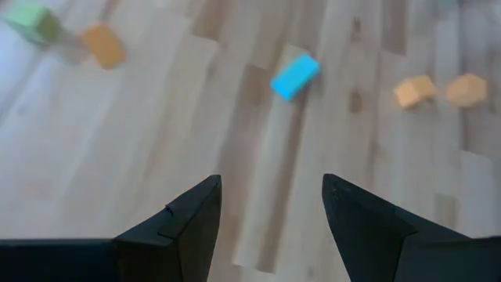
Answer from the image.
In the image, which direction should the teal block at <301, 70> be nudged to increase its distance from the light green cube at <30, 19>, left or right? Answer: right
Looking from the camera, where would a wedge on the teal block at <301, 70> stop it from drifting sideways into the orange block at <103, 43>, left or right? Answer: left
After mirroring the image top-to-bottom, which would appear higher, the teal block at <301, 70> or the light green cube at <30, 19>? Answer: the teal block
